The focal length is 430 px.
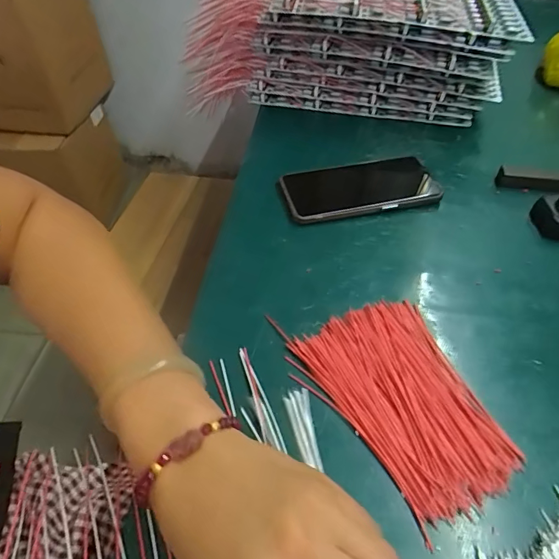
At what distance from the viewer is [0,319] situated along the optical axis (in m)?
1.215

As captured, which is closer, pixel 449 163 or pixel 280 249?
pixel 280 249

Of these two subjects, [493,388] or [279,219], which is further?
[279,219]

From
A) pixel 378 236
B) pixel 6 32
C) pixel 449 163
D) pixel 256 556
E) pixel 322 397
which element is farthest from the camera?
pixel 6 32

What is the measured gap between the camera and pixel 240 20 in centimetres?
54.8

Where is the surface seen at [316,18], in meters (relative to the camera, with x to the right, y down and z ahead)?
(0.041, -0.295, 0.490)

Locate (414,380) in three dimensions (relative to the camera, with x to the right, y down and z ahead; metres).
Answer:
(0.099, 0.074, 0.317)

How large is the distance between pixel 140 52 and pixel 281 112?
0.862 metres

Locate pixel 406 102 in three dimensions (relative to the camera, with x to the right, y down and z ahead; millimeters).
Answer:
(158, -221, 542)

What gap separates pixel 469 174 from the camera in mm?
489

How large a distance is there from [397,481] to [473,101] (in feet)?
1.466

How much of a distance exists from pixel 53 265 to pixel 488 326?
333mm

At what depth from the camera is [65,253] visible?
28.4 centimetres

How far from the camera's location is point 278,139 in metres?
0.536

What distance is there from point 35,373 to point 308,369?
1160mm

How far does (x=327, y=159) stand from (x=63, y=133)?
105.1cm

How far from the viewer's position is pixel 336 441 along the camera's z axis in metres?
0.300

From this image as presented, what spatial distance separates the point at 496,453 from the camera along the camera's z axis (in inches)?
11.06

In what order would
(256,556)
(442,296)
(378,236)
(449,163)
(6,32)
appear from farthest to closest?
(6,32) > (449,163) > (378,236) > (442,296) > (256,556)

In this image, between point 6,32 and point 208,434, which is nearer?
point 208,434

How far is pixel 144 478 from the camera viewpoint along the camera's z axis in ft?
0.703

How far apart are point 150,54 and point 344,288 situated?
1125mm

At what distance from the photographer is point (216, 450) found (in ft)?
0.718
